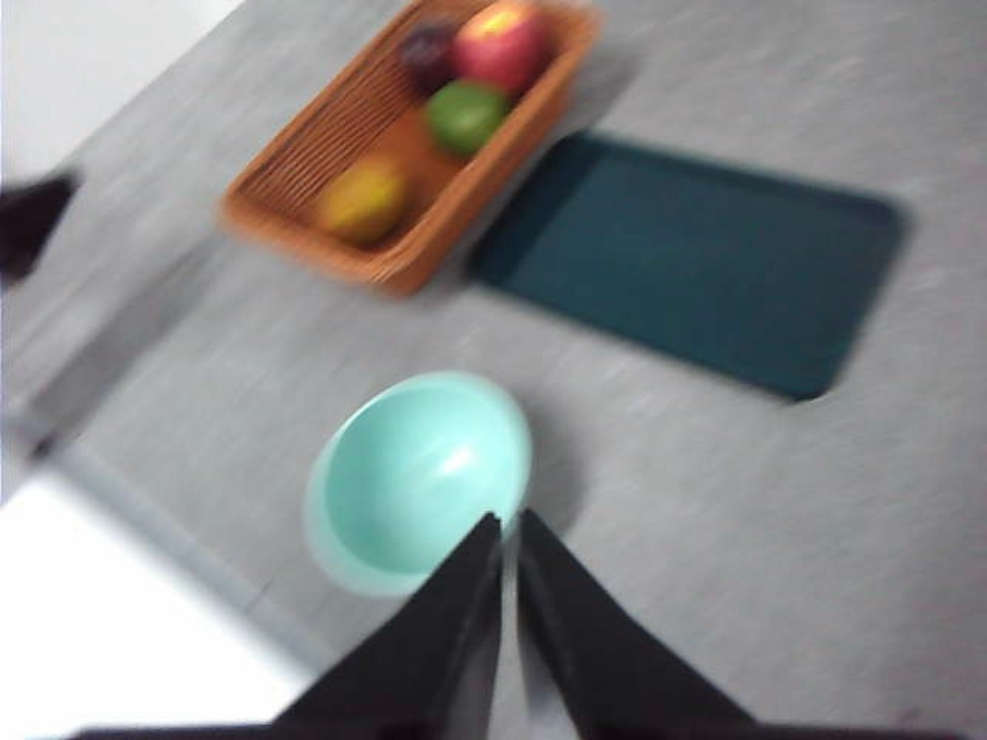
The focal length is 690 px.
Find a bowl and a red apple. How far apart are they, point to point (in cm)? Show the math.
Bowl: pixel (434, 455), depth: about 42.4 cm
Red apple: pixel (501, 45), depth: about 53.9 cm
Gap across the image: about 30.5 cm
Depth gap = 53.9 - 42.4 = 11.5 cm
Distance = sqrt(gap across the image^2 + depth gap^2) = sqrt(30.5^2 + 11.5^2) = 32.6 cm
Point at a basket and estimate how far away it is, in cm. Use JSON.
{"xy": [367, 111], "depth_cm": 60.5}
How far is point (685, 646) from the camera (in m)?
0.35
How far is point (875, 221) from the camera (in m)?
0.46
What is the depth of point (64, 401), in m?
0.55
